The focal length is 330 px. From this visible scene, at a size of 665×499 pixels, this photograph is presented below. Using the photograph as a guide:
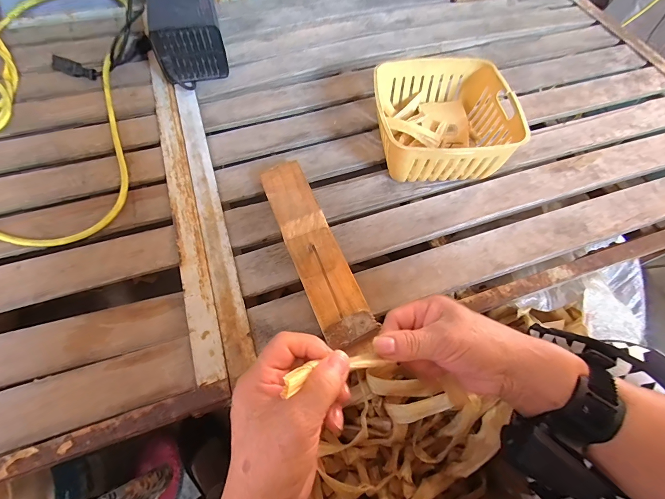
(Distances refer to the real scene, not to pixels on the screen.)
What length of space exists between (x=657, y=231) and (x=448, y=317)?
0.419m

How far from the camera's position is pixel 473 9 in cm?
66.8

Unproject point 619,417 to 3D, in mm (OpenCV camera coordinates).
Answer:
(207, 121, 235)

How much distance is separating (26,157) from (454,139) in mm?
636

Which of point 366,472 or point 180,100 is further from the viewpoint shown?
point 180,100

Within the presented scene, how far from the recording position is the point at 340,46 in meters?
0.593

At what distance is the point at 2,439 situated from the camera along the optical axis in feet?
1.044

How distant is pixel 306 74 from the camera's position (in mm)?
574

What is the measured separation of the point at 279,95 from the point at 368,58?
0.179m

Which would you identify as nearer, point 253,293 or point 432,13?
point 253,293

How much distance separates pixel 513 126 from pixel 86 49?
0.737 m

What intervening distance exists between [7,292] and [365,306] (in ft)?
1.378

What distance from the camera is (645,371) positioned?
298mm

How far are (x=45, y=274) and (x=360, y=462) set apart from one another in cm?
46.0

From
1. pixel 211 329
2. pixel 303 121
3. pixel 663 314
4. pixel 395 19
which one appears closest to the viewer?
pixel 211 329

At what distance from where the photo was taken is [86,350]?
1.193ft

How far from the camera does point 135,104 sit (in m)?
0.538

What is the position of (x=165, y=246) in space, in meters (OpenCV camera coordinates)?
(-0.217, -0.004, 0.424)

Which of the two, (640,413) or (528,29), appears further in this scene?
(528,29)

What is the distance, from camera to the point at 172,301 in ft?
1.347

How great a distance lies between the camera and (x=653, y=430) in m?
0.230

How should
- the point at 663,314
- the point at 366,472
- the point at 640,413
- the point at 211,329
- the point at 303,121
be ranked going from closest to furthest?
the point at 640,413
the point at 211,329
the point at 366,472
the point at 303,121
the point at 663,314

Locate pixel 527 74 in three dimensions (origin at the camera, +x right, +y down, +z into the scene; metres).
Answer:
(0.345, -0.310, 0.576)
